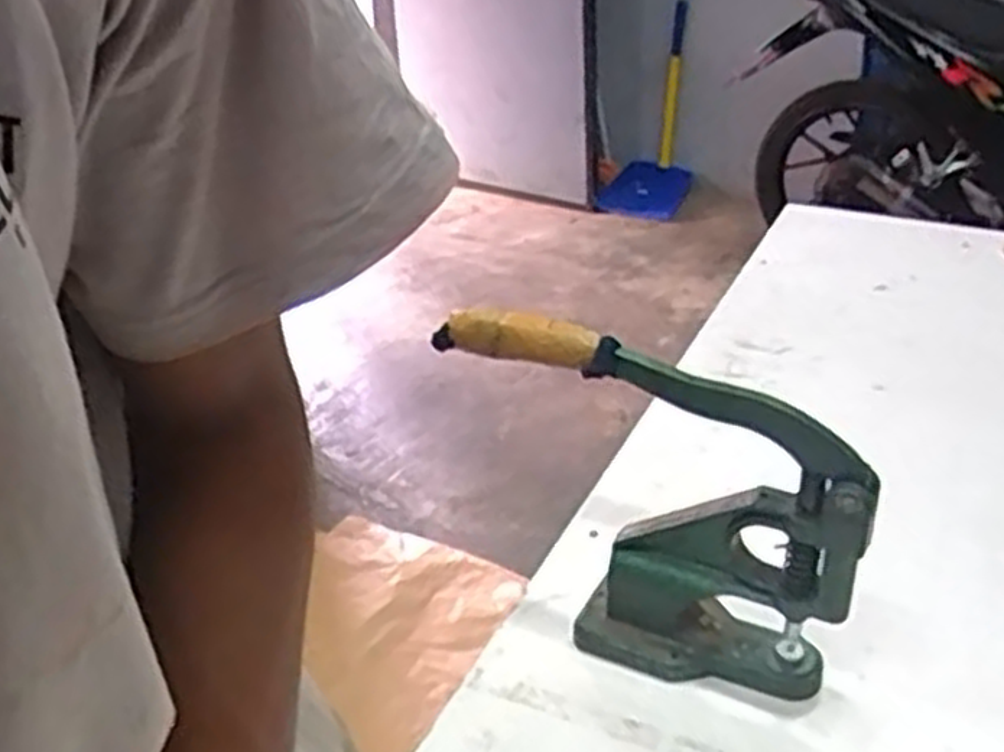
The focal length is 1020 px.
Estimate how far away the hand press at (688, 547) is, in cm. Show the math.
Endpoints: (431, 344), (878, 510)
Actual size ≈ 36.2 cm
Apparent size = √((878 − 431)² + (510 − 344)²) = 477 px
Depth = focal length × actual size ÷ apparent size = 1020 × 36.2 ÷ 477 = 77.4 cm
